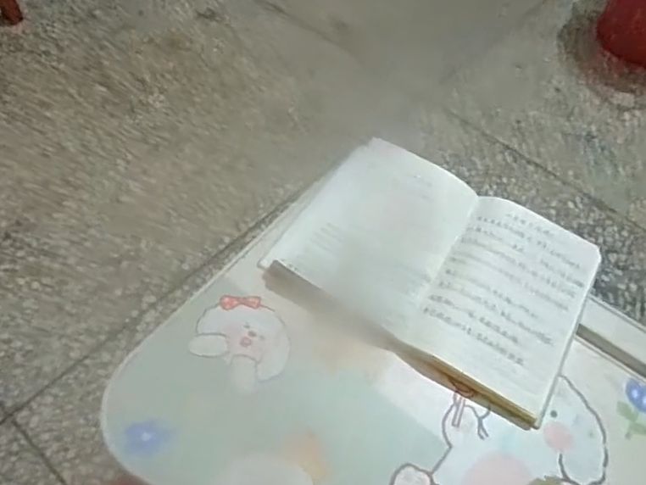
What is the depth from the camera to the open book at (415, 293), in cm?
55.4
